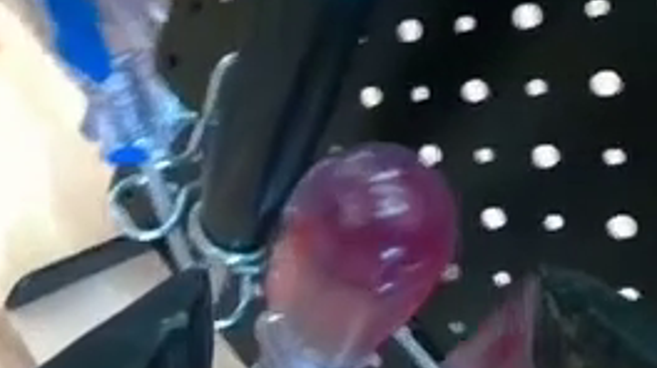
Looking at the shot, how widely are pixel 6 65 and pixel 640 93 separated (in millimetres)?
333

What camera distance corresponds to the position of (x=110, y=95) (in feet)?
0.719

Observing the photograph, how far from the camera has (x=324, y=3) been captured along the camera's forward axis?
0.551 ft

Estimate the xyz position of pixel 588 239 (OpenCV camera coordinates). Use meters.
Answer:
(0.065, 0.014, 0.206)

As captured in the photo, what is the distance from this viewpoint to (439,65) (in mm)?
222

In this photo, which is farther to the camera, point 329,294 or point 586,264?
point 586,264

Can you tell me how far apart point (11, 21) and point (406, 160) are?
14.53 inches

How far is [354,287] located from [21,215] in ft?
0.876

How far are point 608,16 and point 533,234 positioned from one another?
0.198 feet

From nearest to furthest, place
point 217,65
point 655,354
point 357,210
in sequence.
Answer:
point 655,354
point 357,210
point 217,65

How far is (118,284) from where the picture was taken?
35.4 centimetres

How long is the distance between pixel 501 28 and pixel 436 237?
93 mm

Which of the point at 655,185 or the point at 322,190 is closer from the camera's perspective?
the point at 322,190

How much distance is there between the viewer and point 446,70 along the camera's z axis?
222mm

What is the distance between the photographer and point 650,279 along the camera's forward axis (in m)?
0.197

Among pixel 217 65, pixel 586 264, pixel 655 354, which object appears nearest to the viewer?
pixel 655 354

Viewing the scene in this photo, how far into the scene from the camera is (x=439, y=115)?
227mm

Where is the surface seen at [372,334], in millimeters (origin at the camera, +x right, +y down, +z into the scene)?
(8, 27, 148)

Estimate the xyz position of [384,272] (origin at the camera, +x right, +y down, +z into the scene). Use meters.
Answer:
(0.009, 0.014, 0.129)

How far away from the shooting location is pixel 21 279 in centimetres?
32.4

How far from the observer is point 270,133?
19.5cm

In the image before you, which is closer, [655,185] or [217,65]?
[655,185]

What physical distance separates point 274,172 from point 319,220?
0.246 feet
